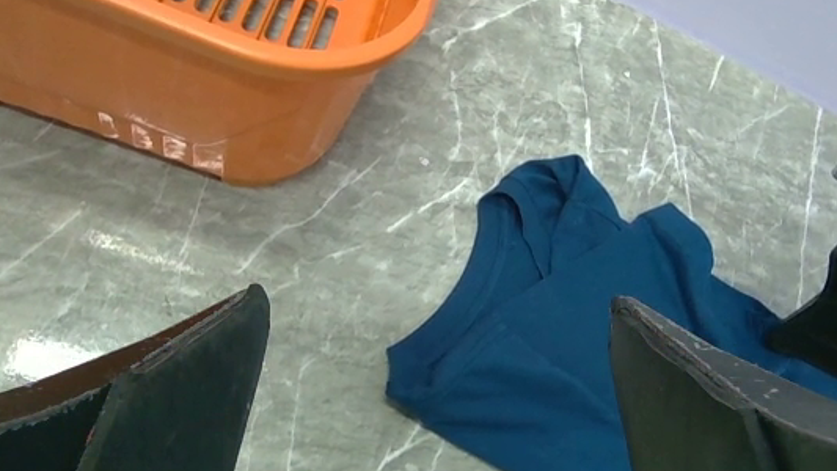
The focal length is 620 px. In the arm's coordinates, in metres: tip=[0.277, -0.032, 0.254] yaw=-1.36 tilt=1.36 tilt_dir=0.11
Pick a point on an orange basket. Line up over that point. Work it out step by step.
Orange basket: pixel (206, 2)
Going straight down, the gripper lands at: (272, 434)
Offset right in the image ≈ -0.088 m
Offset up in the image ≈ 0.280 m
Image right, in the arm's axes = (cos(yaw), sin(yaw)) = (cos(-1.36), sin(-1.36)) = (0.209, -0.978)
Image up, in the arm's axes = (-sin(yaw), cos(yaw)) = (0.978, 0.209)
Move = offset right × image right + offset up × image up = -0.088 × (0.209, -0.978) + 0.280 × (0.978, 0.209) = (0.255, 0.145) m
Target = tip + move = (0.277, -0.032) + (0.255, 0.145) = (0.532, 0.113) m
Distance to move = √(0.255² + 0.145²) = 0.293 m
Lined up already (within 0.02 m)? 0.293 ≥ 0.02, so no
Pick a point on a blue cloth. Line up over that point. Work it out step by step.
Blue cloth: pixel (506, 376)
Going straight down, the gripper lands at: (272, 434)
Offset right in the image ≈ 0.136 m
Offset up in the image ≈ 0.043 m
Image right, in the arm's axes = (cos(yaw), sin(yaw)) = (cos(-1.36), sin(-1.36)) = (0.209, -0.978)
Image up, in the arm's axes = (-sin(yaw), cos(yaw)) = (0.978, 0.209)
Move = offset right × image right + offset up × image up = 0.136 × (0.209, -0.978) + 0.043 × (0.978, 0.209) = (0.070, -0.124) m
Target = tip + move = (0.277, -0.032) + (0.070, -0.124) = (0.347, -0.156) m
Distance to move = √(0.070² + (-0.124)²) = 0.142 m
Lined up already (within 0.02 m)? 0.142 ≥ 0.02, so no
